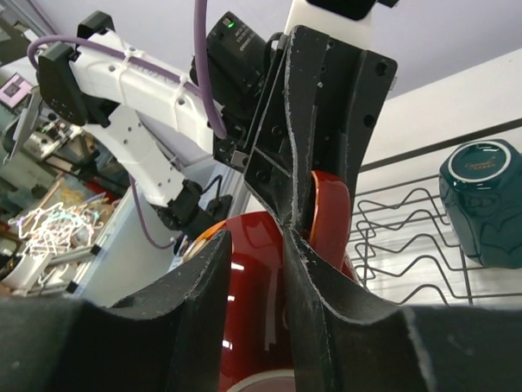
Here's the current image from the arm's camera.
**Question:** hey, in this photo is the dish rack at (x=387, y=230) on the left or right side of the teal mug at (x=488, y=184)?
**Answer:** left

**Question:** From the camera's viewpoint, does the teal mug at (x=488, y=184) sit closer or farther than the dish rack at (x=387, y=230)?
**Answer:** closer

